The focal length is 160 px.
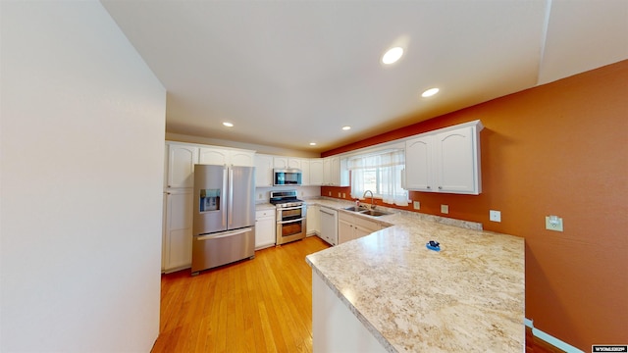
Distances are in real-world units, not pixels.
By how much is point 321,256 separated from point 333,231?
7.00 ft

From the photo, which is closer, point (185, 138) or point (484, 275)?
point (484, 275)

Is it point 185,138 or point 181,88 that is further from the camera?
point 185,138

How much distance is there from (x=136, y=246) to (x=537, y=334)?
342 centimetres

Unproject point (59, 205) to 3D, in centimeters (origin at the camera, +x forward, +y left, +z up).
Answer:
(67, 104, -12)

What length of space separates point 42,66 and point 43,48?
66 millimetres

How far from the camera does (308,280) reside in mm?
2273

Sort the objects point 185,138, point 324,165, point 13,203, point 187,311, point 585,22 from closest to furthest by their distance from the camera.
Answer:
1. point 13,203
2. point 585,22
3. point 187,311
4. point 185,138
5. point 324,165

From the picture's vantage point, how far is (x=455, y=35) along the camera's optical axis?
1012 mm

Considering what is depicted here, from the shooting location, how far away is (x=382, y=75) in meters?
1.37

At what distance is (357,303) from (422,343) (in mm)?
248

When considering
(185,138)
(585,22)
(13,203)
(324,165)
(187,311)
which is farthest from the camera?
(324,165)

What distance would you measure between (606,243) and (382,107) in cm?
205

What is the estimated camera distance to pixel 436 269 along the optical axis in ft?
3.37

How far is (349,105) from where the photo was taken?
1913 millimetres

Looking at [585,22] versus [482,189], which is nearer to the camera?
[585,22]

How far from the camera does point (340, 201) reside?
3.82m

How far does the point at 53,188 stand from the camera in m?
0.64

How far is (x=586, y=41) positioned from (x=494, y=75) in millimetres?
406

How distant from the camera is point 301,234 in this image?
142 inches

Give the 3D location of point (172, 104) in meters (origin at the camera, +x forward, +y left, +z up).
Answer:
(1.88, 1.63, 0.83)

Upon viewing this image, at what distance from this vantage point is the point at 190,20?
35.9 inches

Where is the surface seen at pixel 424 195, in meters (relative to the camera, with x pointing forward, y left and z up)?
(2.36, -1.59, -0.28)
